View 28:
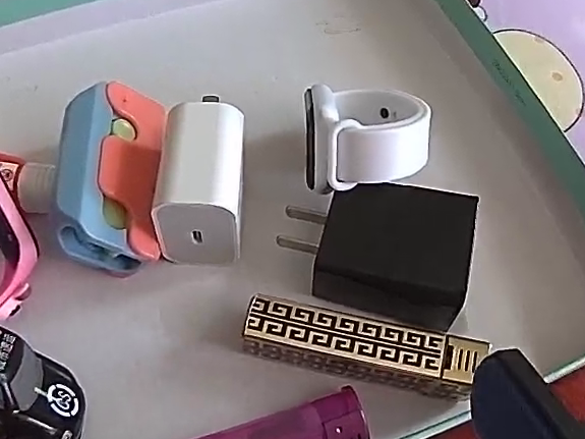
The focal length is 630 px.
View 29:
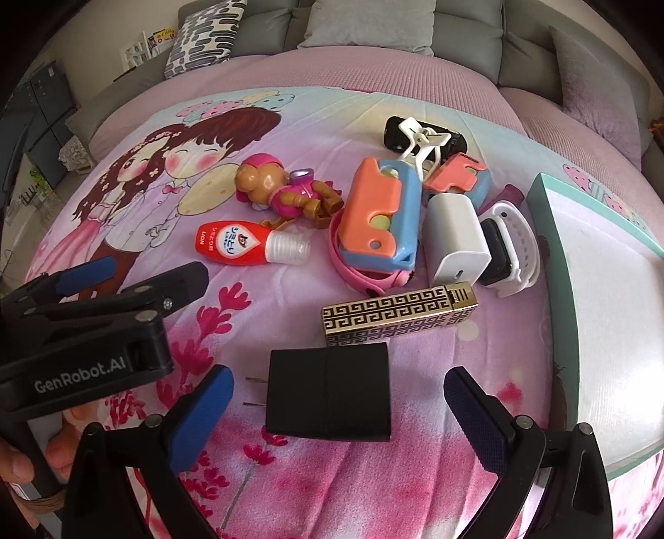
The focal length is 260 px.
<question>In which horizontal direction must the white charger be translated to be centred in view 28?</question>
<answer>right</answer>
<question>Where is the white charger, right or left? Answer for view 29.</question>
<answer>right</answer>
